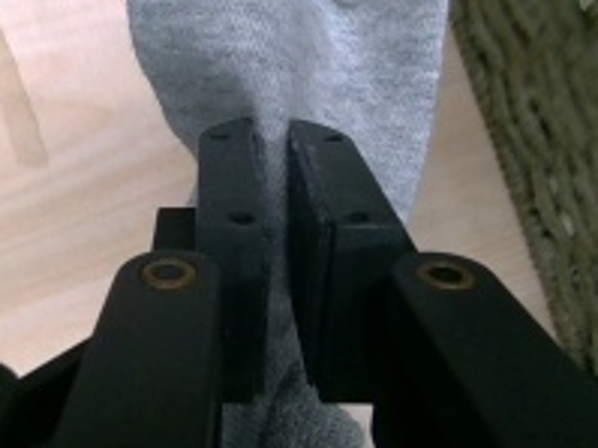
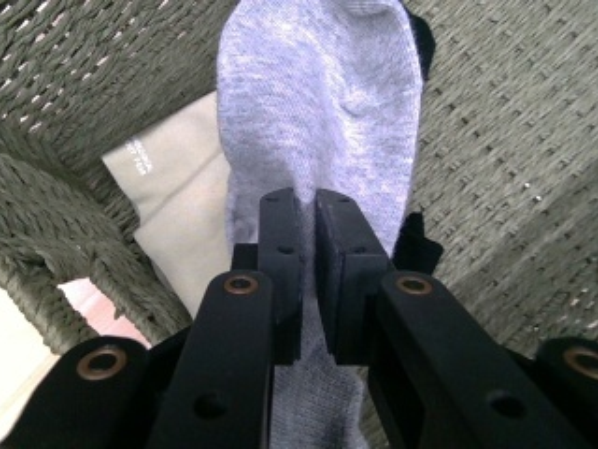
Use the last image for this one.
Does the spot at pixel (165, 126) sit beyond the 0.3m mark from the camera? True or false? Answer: false
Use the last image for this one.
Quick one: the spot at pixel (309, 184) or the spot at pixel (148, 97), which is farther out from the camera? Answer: the spot at pixel (148, 97)
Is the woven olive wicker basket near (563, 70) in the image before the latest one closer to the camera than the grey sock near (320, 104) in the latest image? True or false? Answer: false
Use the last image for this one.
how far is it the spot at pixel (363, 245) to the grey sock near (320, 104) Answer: approximately 0.069m
